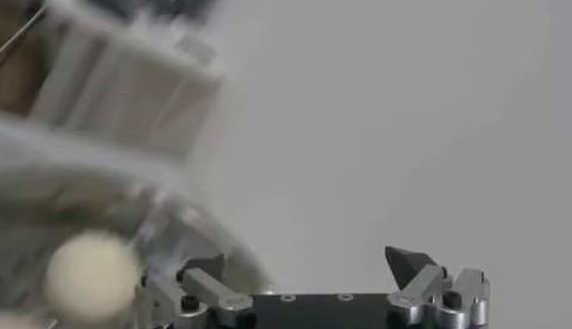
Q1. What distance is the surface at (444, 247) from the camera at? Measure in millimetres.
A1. I'd estimate 477 millimetres.

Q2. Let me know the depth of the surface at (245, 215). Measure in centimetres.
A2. Close to 73.9 centimetres.

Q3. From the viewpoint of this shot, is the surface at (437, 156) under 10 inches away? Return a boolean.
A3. false

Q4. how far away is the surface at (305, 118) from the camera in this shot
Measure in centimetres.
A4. Approximately 70.2 centimetres.

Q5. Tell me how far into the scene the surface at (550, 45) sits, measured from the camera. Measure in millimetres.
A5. It's roughly 443 millimetres from the lens.

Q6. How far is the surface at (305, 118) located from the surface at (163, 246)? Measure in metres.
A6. Around 0.362 metres, point to point.

